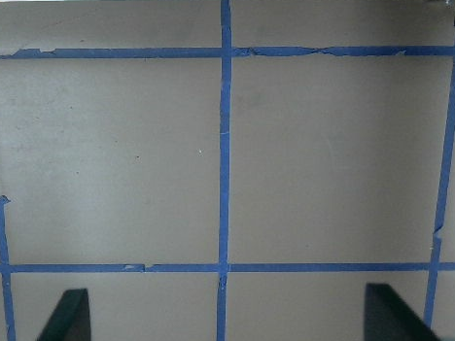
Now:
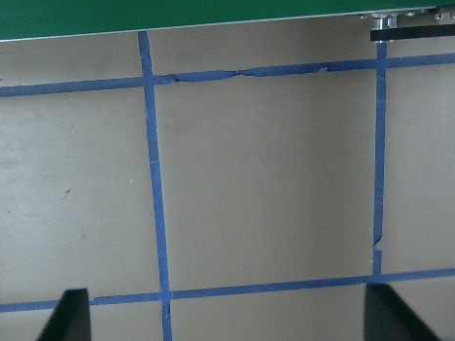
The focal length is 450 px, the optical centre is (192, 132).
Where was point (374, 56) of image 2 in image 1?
[452, 43]
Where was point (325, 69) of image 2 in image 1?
[402, 53]
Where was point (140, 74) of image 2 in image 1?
[219, 45]
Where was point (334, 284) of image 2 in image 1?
[391, 269]
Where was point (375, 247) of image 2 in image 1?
[436, 235]
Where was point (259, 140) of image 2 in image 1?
[330, 119]
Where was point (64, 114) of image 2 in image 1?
[141, 79]
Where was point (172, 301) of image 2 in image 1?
[229, 274]
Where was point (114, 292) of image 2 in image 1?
[172, 261]
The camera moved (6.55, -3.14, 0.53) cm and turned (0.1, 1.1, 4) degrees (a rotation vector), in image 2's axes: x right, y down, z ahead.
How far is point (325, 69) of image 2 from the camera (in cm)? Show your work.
Same point in image 1: (402, 53)
Lens distortion: small
Corrected for the turn = (402, 53) rotated by (-0.1, -1.1, -4) degrees = (386, 40)
Parallax in x = 386 - 325 = 61 px
Pixels from centre = 386 - 192 = 194 px
Depth = (focal length * move right - pixels from centre * move ahead) / parallax = (450 * 6.55 - 194 * 0.53) / 61 = (2947.5 - 102.82) / 61 = 2844.68 / 61 = 46.6 cm
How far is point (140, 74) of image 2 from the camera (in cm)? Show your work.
Same point in image 1: (219, 45)
Lens distortion: small
Corrected for the turn = (219, 45) rotated by (-0.1, -1.1, -4) degrees = (204, 45)
Parallax in x = 204 - 140 = 64 px
Pixels from centre = 204 - 192 = 12 px
Depth = (focal length * move right - pixels from centre * move ahead) / parallax = (450 * 6.55 - 12 * 0.53) / 64 = (2947.5 - 6.36) / 64 = 2941.14 / 64 = 46.0 cm
